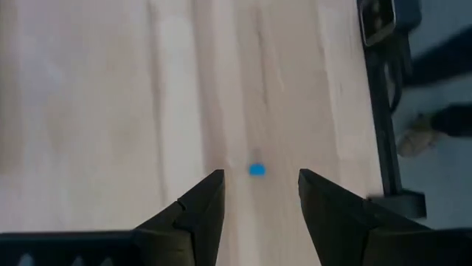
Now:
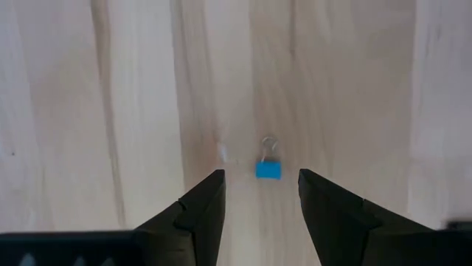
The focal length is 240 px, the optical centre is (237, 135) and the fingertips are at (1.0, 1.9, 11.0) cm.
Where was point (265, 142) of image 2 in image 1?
[253, 152]
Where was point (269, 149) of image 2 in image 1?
[256, 156]
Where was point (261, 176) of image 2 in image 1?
[253, 174]
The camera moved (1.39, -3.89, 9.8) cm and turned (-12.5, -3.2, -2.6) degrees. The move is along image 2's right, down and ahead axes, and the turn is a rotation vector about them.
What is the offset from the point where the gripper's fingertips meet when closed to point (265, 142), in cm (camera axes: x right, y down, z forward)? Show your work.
Same point in image 1: (253, 152)
Lens distortion: small
With the camera's turn undone = (253, 152) rotated by (12.5, 3.2, 2.6) degrees = (267, 100)
Disparity in y = 100 - 142 = -42 px
Pixels from centre = 100 - 135 = -35 px
Depth = (focal length × move down - pixels from centre × move ahead) / disparity = (240 × (-3.89) - (-35) × 9.8) / (-42) = (-933.6 - (-343)) / (-42) = -590.6 / (-42) = 14.1 cm
Right of the camera = (x - centre x) × depth / focal length = (265 - 237) × 14.1 / 240 = 1.6 cm
Down from the camera = (y - centre y) × depth / focal length = (142 - 135) × 14.1 / 240 = 0.4 cm
From the fingertips = (right, down, depth) - fingertips = (1.6, 0.4, 14.1) - (1.0, 1.9, 11.0) = (0.6, -1.5, 3.1) cm
Between the fingers? no
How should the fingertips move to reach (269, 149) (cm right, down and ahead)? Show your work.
Same point in image 1: (256, 156)
Lens distortion: small
With the camera's turn undone = (256, 156) rotated by (12.5, 3.2, 2.6) degrees = (270, 105)
Disparity in y = 105 - 149 = -44 px
Pixels from centre = 105 - 135 = -30 px
Depth = (focal length × move down - pixels from centre × move ahead) / disparity = (240 × (-3.89) - (-30) × 9.8) / (-44) = (-933.6 - (-294)) / (-44) = -639.6 / (-44) = 14.5 cm
Right of the camera = (x - centre x) × depth / focal length = (269 - 237) × 14.5 / 240 = 1.9 cm
Down from the camera = (y - centre y) × depth / focal length = (149 - 135) × 14.5 / 240 = 0.8 cm
From the fingertips = (right, down, depth) - fingertips = (1.9, 0.8, 14.5) - (1.0, 1.9, 11.0) = (0.9, -1.1, 3.5) cm
Between the fingers? no
